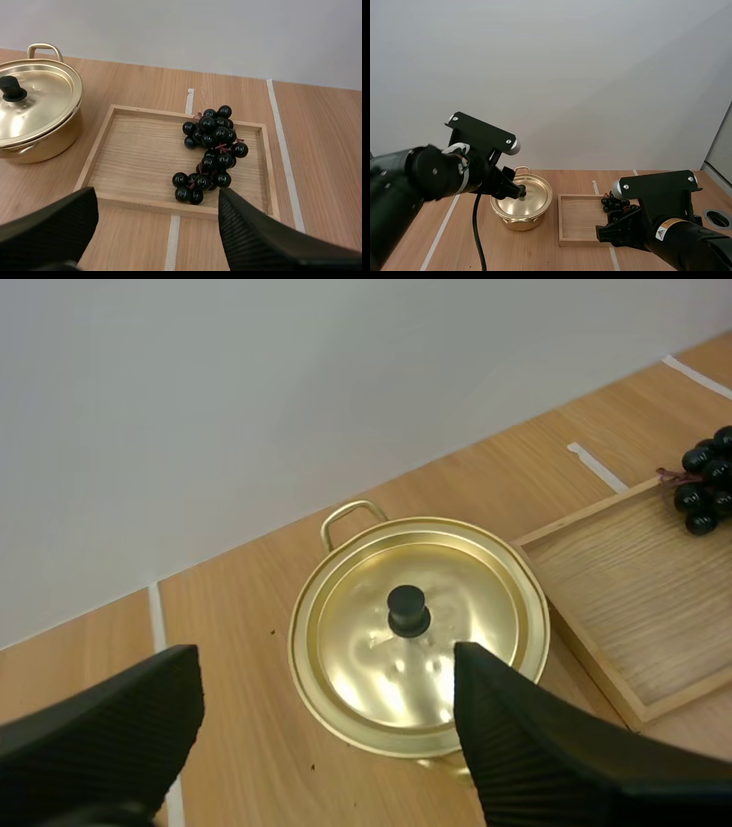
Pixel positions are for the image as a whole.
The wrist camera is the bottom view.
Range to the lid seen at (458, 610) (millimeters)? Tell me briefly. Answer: 288 mm, roughly.
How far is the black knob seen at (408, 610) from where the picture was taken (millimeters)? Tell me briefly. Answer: About 267 mm.
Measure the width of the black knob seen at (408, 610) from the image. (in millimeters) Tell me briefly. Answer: I'd say 25 mm.
